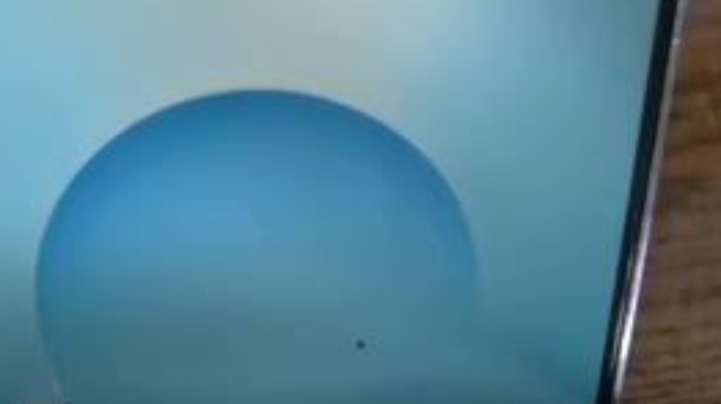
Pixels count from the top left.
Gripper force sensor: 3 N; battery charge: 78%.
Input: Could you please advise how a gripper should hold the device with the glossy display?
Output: Gently by its edges, without pressing the display.
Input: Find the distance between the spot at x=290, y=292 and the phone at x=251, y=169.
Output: 1.2 cm.
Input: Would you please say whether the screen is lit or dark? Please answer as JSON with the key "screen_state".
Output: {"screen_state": "lit"}
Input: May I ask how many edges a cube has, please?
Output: Twelve edges.
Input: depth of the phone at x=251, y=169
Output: 7.8 cm.
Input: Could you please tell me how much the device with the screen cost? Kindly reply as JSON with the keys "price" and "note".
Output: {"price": null, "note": "The price can't be told from the photo."}
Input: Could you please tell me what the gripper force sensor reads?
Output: 3 N
